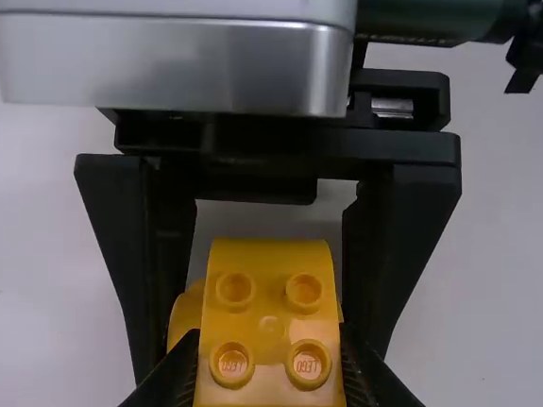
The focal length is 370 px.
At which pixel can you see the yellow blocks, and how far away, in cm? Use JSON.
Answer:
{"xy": [270, 333], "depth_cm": 8.5}

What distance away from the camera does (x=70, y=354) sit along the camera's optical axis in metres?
0.135

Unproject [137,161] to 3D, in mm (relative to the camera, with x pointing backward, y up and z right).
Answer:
(-94, 11, -34)

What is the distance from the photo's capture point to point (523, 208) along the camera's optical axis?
0.175 m

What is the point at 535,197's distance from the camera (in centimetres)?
17.8

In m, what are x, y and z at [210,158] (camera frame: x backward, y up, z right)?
(-0.095, 0.012, -0.016)

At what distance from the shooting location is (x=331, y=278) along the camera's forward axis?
0.309 feet

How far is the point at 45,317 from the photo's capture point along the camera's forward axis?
0.143 meters

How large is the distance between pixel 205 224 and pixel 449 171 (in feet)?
0.358

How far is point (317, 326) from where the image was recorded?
3.39 inches

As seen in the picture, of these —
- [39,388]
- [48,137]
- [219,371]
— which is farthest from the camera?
[48,137]

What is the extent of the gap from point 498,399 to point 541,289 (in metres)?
0.052

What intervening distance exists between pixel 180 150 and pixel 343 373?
0.067m

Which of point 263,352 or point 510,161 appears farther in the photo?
point 510,161

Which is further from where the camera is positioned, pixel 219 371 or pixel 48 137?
pixel 48 137

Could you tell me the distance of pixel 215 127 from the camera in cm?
9.2

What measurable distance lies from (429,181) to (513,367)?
94 millimetres

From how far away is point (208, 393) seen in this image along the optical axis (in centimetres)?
7.7
